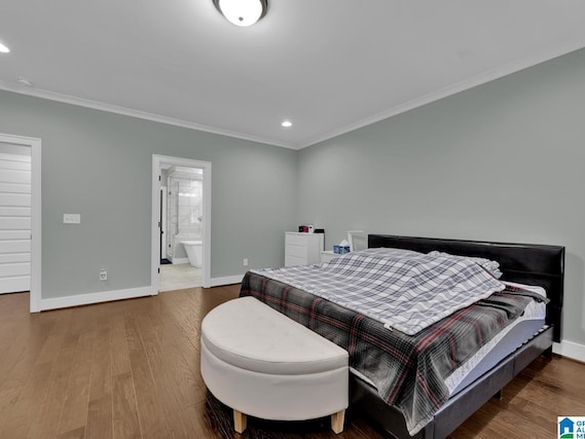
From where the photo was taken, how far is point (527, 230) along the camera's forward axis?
8.40 ft

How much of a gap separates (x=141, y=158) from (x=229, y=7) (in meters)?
2.75

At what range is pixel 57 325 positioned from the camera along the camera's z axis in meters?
2.80

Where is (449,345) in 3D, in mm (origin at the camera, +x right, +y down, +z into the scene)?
(775, 624, 1358)

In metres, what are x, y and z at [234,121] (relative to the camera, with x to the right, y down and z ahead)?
(-0.89, -1.50, 4.13)

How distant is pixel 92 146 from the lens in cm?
349

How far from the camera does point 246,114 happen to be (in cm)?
384

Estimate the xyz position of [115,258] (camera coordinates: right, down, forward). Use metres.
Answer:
(-2.43, 0.53, 3.67)

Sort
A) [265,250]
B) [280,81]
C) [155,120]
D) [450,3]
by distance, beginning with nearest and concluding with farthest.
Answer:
[450,3] → [280,81] → [155,120] → [265,250]

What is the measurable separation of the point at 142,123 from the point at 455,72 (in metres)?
3.93

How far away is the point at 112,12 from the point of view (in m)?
1.92

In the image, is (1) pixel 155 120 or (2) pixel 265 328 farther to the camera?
(1) pixel 155 120

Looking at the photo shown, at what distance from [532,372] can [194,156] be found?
4572 millimetres

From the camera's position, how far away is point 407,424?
3.96 feet

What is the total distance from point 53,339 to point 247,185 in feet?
10.7

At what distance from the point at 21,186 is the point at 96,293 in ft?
7.02

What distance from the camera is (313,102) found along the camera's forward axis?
3440 millimetres

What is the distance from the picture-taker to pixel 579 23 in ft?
6.83

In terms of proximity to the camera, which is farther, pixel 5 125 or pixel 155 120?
pixel 155 120

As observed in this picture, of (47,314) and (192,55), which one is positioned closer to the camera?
(192,55)

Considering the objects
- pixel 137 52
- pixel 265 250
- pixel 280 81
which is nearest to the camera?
pixel 137 52

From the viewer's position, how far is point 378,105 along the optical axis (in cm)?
356

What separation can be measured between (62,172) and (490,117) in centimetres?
493
